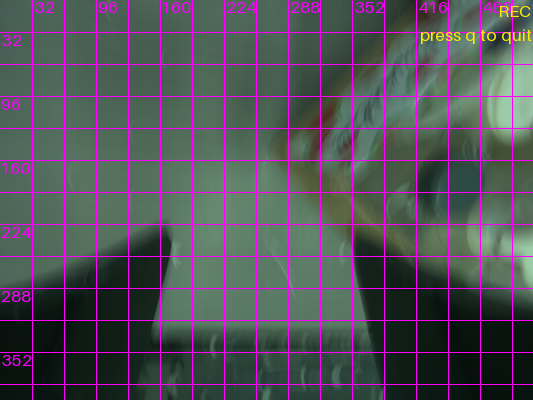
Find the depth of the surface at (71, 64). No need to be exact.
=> 274 mm
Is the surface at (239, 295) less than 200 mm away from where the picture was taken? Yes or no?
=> no
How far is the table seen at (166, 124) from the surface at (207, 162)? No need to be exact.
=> 51 mm
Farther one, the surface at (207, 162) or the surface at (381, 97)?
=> the surface at (207, 162)
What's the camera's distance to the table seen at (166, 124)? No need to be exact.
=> 303 mm
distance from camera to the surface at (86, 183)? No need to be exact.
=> 303 mm
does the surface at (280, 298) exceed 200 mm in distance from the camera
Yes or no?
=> yes
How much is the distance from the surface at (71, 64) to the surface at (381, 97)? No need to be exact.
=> 257 mm
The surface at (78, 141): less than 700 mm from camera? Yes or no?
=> yes
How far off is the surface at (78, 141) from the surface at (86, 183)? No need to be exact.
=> 38 mm
